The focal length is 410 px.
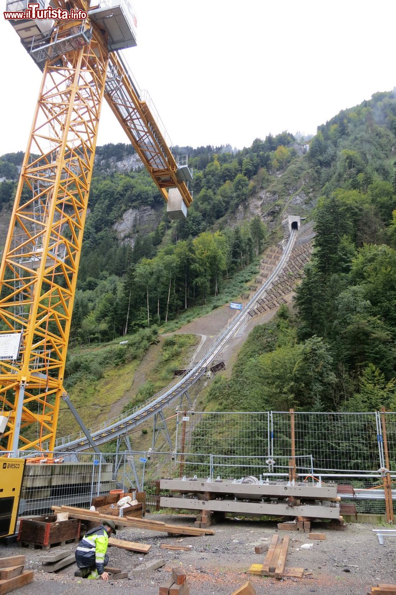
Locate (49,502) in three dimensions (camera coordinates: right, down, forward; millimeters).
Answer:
(-3404, 4710, 9328)

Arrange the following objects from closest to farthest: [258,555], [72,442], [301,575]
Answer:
1. [301,575]
2. [258,555]
3. [72,442]

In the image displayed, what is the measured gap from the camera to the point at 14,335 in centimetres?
1377

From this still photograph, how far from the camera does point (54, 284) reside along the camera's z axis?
16.4 m

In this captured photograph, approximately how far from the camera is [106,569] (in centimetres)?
565

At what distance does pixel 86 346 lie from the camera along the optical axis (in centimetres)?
4912

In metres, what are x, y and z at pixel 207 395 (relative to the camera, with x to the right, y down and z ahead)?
(0.66, 6.41, 26.77)

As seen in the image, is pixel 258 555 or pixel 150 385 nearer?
pixel 258 555

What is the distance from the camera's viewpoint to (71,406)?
622 inches

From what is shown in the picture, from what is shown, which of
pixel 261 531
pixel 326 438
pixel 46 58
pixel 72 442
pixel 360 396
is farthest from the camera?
pixel 72 442

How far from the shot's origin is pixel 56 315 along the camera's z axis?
16188 mm

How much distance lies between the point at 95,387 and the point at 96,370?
2.46 metres

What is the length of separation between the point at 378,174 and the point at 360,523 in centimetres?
5891

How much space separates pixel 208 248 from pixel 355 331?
42325mm

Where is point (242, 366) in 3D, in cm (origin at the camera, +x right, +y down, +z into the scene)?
(302, 467, 2770)

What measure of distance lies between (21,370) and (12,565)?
9.08 m

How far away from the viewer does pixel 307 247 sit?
6444 cm

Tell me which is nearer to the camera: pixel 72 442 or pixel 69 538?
pixel 69 538

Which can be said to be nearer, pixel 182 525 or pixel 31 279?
pixel 182 525

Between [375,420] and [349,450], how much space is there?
1258mm

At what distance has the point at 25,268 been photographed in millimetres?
15203

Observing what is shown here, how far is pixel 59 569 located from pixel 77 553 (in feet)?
2.03

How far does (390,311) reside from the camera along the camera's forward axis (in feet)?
67.1
